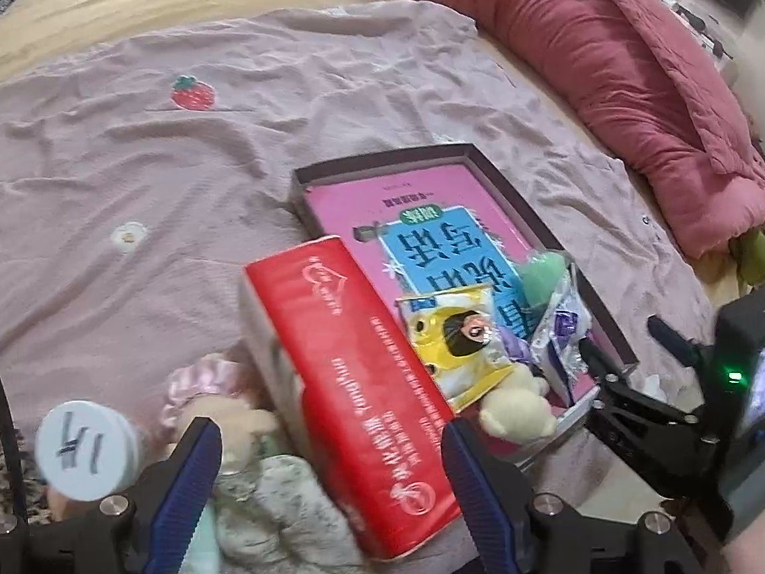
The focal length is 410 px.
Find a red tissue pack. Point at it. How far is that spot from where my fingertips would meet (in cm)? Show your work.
Where the fingertips would meet: at (333, 419), depth ≈ 13.1 cm
Red tissue pack: at (363, 409), depth ≈ 19.7 cm
Forward = object depth - fingertip depth = 19.7 - 13.1 = 6.6 cm
Right of the fingertips ≈ 1.5 cm
Down from the fingertips ≈ 1.2 cm
Straight-line distance = √(forward² + right² + down²) = √(6.6² + 1.5² + 1.2²) = 6.9 cm
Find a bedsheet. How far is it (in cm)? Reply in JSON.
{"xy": [91, 143], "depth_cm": 37.2}
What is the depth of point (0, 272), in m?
0.286
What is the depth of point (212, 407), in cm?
22.1
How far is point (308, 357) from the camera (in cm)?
20.6
